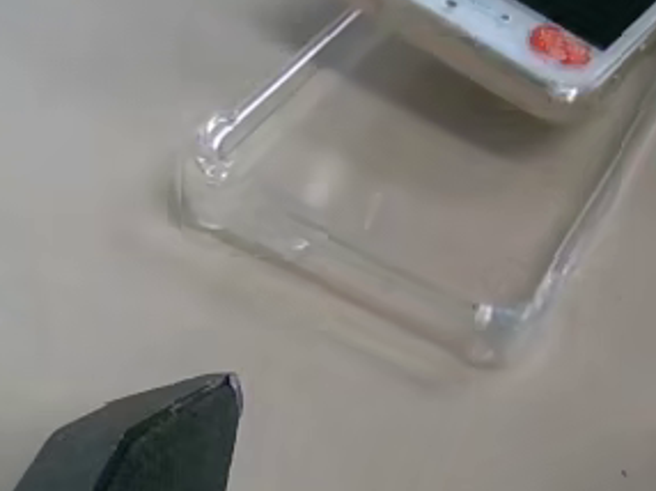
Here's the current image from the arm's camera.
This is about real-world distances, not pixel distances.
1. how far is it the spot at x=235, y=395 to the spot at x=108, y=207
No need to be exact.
That's roughly 56 mm.
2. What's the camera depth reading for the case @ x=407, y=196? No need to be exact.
The camera is 153 mm from the case @ x=407, y=196.
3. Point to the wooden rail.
This image doesn't seem to have a wooden rail in it.
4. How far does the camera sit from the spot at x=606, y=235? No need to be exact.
That's 152 mm.
